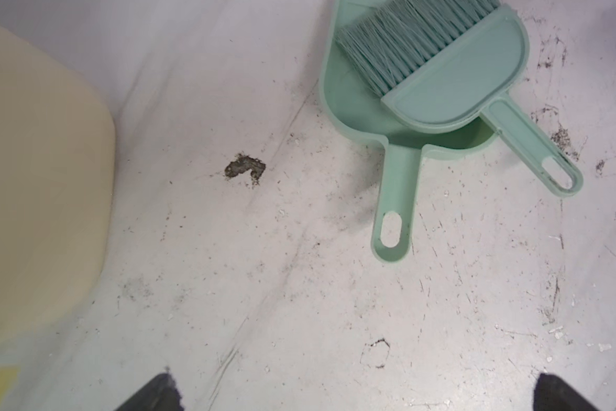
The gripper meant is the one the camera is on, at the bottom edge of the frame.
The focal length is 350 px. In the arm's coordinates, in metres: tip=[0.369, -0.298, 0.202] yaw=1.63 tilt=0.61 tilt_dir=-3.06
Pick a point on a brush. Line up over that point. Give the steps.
Brush: pixel (459, 64)
Spot straight below the gripper: (360, 301)
Offset right in the image ≈ 0.076 m
Offset up in the image ≈ 0.166 m
Image right, in the arm's axes = (cos(yaw), sin(yaw)) = (cos(1.63), sin(1.63)) = (-0.059, 0.998)
Image up, in the arm's axes = (-sin(yaw), cos(yaw)) = (-0.998, -0.059)
Move = offset right × image right + offset up × image up = 0.076 × (-0.059, 0.998) + 0.166 × (-0.998, -0.059) = (-0.170, 0.066) m
New position = tip + move = (0.369, -0.298) + (-0.170, 0.066) = (0.199, -0.232) m
Distance to move = √((-0.170)² + 0.066²) = 0.182 m
Lined up already (within 0.02 m)? 0.182 ≥ 0.02, so no
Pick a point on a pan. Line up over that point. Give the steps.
Pan: pixel (351, 104)
Spot straight below the gripper: (360, 301)
Offset right in the image ≈ -0.007 m
Offset up in the image ≈ 0.144 m
Image right, in the arm's axes = (cos(yaw), sin(yaw)) = (cos(1.63), sin(1.63)) = (-0.059, 0.998)
Image up, in the arm's axes = (-sin(yaw), cos(yaw)) = (-0.998, -0.059)
Move = offset right × image right + offset up × image up = -0.007 × (-0.059, 0.998) + 0.144 × (-0.998, -0.059) = (-0.143, -0.015) m
New position = tip + move = (0.369, -0.298) + (-0.143, -0.015) = (0.226, -0.313) m
Distance to move = √((-0.143)² + (-0.015)²) = 0.144 m
Lined up already (within 0.02 m)? 0.144 ≥ 0.02, so no
